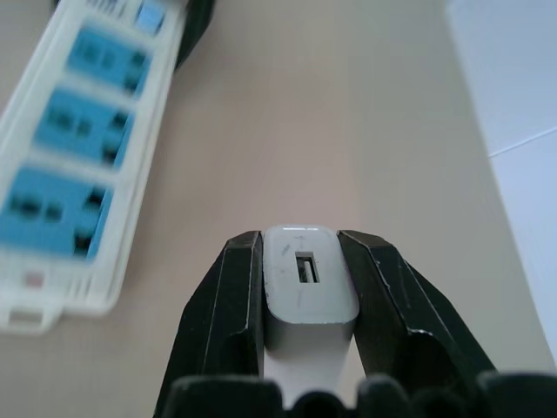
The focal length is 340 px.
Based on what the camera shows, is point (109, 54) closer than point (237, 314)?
No

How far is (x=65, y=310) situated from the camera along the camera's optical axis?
0.481ft

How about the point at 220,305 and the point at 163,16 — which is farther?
the point at 163,16

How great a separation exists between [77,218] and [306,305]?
0.394 feet

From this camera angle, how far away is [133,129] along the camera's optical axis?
18.0 centimetres

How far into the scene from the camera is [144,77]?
0.633 feet

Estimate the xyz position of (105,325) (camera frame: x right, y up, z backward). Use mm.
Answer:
(-77, -53, -155)

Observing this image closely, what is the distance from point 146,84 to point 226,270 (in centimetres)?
15.9

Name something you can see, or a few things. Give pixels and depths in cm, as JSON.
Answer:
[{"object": "strip", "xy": [73, 165], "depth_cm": 15.5}, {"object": "white charger", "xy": [301, 279], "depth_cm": 8.4}]

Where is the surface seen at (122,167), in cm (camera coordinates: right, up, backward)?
(-7.5, 2.0, -17.0)

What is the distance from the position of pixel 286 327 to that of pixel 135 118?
152 mm

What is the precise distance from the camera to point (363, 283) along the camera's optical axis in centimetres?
7.6

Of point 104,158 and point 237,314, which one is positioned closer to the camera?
point 237,314

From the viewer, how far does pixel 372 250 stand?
76mm

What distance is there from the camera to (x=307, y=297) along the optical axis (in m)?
0.08

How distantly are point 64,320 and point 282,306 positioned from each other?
11.9 cm

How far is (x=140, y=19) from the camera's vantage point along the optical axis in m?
0.20

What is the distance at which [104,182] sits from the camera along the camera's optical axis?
0.529 feet
